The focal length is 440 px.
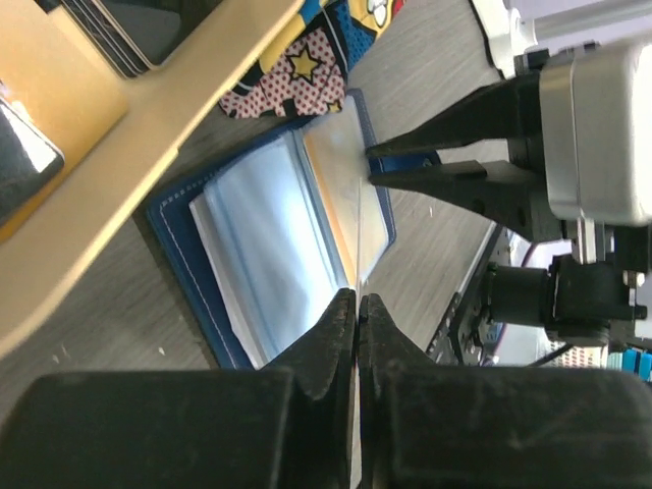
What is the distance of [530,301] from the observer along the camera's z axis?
1.378ft

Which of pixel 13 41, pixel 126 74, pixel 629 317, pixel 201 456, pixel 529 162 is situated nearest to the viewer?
pixel 201 456

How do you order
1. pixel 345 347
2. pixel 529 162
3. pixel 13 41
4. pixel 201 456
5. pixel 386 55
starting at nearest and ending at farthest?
pixel 201 456 < pixel 345 347 < pixel 13 41 < pixel 529 162 < pixel 386 55

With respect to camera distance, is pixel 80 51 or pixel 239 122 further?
pixel 239 122

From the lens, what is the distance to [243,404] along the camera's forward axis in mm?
33

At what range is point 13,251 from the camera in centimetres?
11.0

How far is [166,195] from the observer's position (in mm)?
156

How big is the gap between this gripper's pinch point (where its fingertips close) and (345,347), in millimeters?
56

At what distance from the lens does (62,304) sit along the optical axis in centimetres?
13.3

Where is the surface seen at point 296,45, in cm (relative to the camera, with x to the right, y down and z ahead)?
(-1.2, -8.3, 18.6)

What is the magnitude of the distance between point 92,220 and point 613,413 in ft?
0.341

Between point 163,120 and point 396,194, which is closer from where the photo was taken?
point 163,120

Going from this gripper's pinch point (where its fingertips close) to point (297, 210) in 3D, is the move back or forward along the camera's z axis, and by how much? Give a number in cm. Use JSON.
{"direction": "forward", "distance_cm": 5.3}

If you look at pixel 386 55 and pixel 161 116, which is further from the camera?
pixel 386 55

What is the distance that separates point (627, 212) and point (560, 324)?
13.82 inches

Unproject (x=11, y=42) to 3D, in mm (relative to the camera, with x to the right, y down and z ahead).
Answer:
(-76, -49, 113)

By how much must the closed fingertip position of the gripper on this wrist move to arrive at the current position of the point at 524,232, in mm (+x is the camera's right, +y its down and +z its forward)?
(67, -23, 17)

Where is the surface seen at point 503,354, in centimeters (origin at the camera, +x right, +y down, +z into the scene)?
(20.7, 12.7, 49.5)

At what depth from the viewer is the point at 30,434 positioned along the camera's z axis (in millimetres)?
33

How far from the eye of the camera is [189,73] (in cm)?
13.7

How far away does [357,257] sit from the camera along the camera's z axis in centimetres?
24.5

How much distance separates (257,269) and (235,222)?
22 millimetres

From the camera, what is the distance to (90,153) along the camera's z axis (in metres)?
0.130

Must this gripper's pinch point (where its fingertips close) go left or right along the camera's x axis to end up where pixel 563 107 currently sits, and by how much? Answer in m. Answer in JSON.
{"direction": "right", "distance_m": 0.048}

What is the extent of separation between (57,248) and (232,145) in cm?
9.4

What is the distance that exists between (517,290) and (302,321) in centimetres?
30.1

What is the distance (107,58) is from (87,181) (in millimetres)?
42
